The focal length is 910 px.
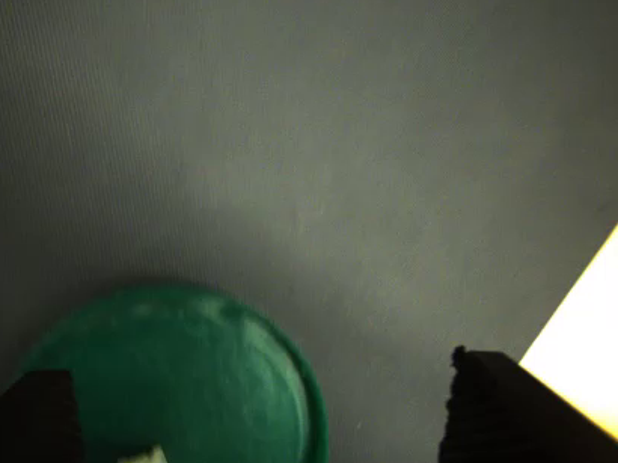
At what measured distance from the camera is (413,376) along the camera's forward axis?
222 millimetres

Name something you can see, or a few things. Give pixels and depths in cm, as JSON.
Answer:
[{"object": "lid", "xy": [228, 386], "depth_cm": 20.9}]

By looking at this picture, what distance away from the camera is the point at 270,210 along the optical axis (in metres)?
0.209

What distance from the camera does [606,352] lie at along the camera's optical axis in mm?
233

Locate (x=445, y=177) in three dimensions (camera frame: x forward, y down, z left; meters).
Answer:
(0.212, -0.012, -0.031)

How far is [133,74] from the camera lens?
19.7 cm

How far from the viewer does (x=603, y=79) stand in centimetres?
21.5

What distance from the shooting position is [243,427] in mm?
211

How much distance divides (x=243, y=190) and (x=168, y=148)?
19 millimetres

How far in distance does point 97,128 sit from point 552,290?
0.114m

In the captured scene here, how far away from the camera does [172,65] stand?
198 millimetres

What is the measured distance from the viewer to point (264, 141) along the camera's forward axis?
0.672 feet

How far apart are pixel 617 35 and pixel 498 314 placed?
6.8 cm

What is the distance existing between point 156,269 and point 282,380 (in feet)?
0.128

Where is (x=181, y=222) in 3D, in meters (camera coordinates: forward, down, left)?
(0.206, -0.002, 0.029)
